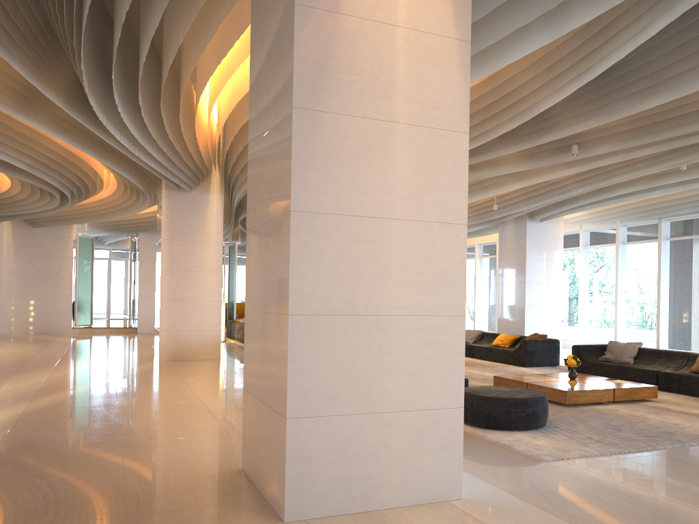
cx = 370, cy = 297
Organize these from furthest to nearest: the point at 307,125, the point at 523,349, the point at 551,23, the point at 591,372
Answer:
the point at 523,349
the point at 591,372
the point at 551,23
the point at 307,125

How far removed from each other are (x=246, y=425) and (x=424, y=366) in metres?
1.54

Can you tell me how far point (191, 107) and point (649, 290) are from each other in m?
12.0

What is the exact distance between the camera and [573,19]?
4741 mm

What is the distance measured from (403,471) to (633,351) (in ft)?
26.2

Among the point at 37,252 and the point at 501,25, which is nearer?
the point at 501,25

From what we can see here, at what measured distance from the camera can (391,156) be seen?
391 centimetres

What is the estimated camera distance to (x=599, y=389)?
7948mm

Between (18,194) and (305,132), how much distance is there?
14896 mm

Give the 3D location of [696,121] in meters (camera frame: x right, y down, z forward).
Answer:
(3.96, -2.13, 7.36)

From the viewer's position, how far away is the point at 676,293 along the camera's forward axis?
1492 cm

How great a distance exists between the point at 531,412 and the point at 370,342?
10.1 ft

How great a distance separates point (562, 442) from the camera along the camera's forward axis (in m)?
5.80

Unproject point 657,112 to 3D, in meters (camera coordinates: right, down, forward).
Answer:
(3.62, -2.32, 7.62)

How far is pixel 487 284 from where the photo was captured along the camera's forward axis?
22330mm

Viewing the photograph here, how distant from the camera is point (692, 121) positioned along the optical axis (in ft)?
24.3

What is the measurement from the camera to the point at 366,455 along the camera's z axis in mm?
3843

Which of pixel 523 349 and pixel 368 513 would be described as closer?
pixel 368 513

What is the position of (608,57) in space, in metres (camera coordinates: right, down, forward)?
(2.16, -2.17, 5.50)

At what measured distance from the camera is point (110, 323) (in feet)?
77.6

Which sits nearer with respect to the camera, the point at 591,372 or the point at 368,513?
the point at 368,513

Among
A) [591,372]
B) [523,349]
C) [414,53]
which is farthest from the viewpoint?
[523,349]

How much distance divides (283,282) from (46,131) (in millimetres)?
6196
